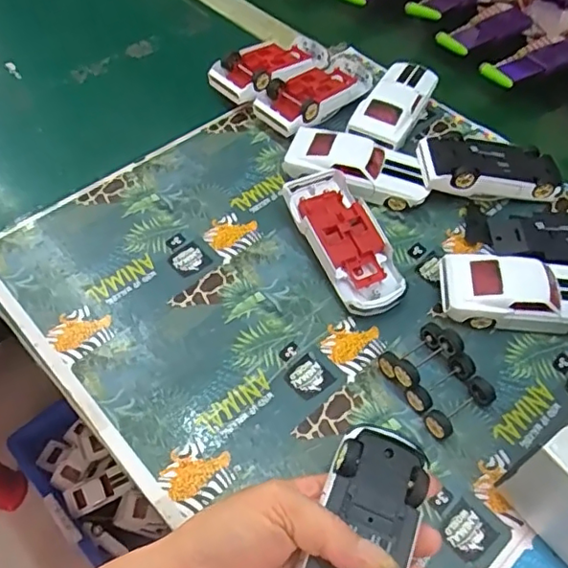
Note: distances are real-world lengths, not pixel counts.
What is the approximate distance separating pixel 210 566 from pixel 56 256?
0.295 meters

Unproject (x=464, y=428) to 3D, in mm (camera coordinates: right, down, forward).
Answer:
(124, 99, 390)

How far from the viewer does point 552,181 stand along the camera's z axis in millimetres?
500

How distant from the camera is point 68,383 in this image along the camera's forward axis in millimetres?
401

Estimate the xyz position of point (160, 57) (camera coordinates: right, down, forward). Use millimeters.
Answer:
(-136, -249, 629)

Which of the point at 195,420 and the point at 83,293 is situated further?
the point at 83,293

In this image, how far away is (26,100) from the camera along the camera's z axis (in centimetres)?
61.2

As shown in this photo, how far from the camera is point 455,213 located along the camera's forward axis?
19.84 inches

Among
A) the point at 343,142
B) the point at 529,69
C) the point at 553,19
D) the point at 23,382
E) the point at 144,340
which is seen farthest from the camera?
the point at 23,382

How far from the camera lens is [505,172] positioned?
0.491 m

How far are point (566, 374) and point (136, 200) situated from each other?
37.6cm

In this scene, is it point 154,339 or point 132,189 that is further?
point 132,189

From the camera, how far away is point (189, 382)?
0.404m

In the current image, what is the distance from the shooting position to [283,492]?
11.11 inches

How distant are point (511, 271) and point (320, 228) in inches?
5.85

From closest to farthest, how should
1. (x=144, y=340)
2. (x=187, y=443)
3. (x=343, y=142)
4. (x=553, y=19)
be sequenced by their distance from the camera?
(x=187, y=443) < (x=144, y=340) < (x=343, y=142) < (x=553, y=19)

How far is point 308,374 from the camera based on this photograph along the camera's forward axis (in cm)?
41.0

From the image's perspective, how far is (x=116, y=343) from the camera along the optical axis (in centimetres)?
41.9

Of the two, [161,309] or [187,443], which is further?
[161,309]

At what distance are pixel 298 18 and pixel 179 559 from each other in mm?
698

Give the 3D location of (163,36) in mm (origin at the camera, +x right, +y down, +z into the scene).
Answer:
(-139, -284, 657)

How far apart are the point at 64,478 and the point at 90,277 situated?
28.74 inches

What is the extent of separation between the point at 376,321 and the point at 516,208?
183mm
